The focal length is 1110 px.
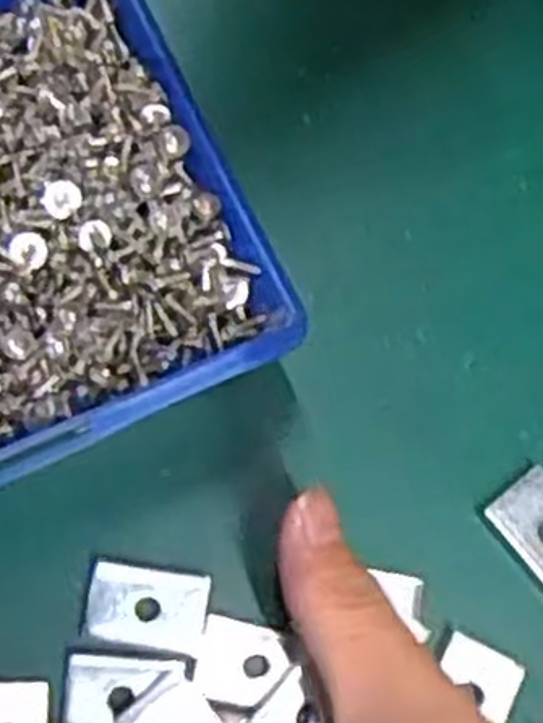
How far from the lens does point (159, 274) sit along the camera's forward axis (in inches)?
9.69

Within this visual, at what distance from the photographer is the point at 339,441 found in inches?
11.27

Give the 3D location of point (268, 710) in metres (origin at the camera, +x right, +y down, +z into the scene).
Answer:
(-0.001, 0.082, 0.262)

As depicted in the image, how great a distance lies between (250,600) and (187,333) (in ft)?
0.234

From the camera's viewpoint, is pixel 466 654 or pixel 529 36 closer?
pixel 466 654

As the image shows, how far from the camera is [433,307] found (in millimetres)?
297

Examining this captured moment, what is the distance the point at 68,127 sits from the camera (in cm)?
25.0

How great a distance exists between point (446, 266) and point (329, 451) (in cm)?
6.0

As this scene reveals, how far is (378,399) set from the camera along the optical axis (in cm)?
28.9

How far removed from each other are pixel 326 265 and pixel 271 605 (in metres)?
0.089

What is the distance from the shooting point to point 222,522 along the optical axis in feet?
0.910

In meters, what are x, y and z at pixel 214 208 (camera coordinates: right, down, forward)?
(-0.013, -0.035, 0.251)

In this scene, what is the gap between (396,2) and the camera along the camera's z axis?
0.318 m

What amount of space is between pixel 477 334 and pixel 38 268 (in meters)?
0.118

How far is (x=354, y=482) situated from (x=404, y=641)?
0.058 meters

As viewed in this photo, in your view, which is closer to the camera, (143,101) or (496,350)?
(143,101)

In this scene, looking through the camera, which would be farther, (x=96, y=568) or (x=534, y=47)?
(x=534, y=47)

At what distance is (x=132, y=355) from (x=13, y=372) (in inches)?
1.02

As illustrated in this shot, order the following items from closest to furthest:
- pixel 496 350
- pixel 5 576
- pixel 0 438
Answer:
pixel 0 438, pixel 5 576, pixel 496 350

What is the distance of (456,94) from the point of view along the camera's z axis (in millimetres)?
312

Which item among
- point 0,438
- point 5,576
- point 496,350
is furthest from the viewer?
point 496,350

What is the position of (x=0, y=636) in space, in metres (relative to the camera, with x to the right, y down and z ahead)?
(-0.065, 0.066, 0.263)

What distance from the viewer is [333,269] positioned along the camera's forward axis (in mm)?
296
